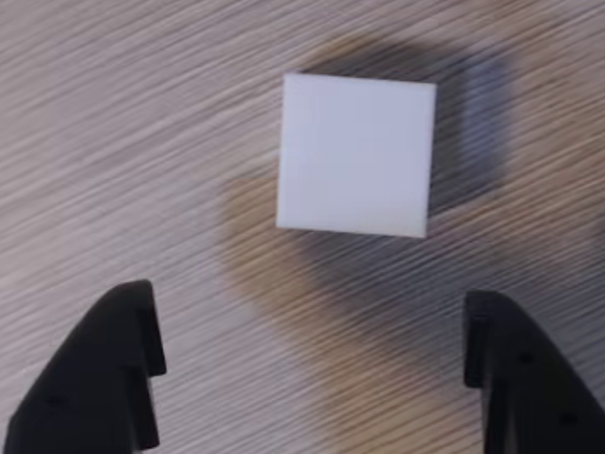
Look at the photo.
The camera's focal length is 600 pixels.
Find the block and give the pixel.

(354,153)

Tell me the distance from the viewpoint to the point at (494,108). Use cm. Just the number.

14.3

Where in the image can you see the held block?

no held block in this image

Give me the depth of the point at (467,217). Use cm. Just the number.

14.4

